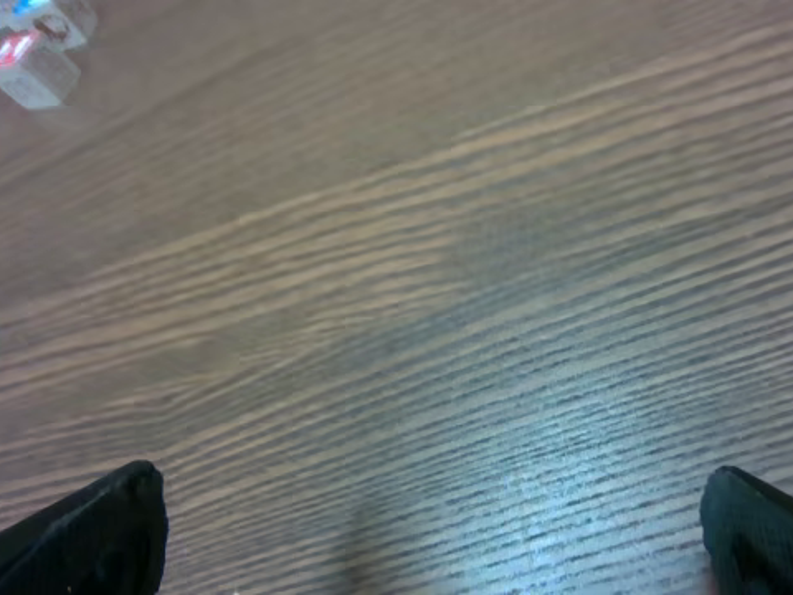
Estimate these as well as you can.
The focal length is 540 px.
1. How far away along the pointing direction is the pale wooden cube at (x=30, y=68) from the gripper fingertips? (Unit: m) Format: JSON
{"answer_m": 0.256}
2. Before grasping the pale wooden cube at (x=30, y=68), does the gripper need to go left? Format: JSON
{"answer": true}
